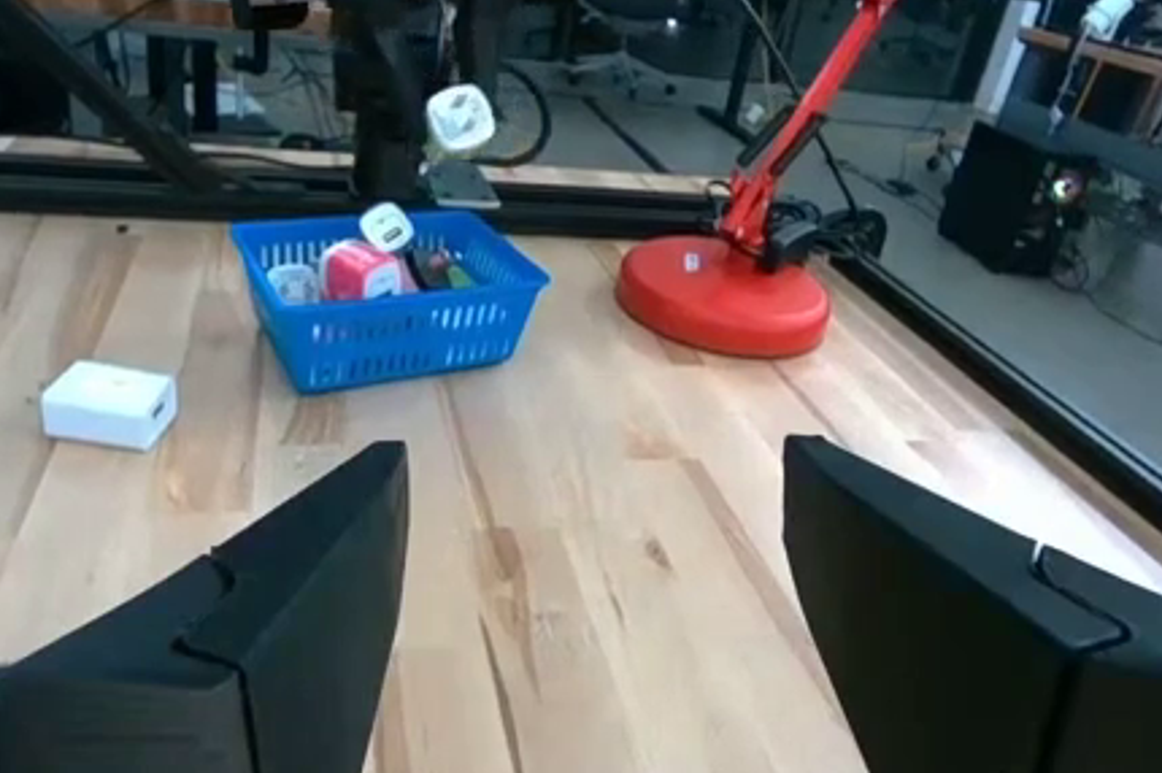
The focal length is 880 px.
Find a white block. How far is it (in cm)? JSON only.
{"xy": [106, 401], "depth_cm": 39.2}
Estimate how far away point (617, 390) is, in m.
0.504
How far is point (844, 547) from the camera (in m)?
0.089
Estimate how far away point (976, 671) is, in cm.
6.9
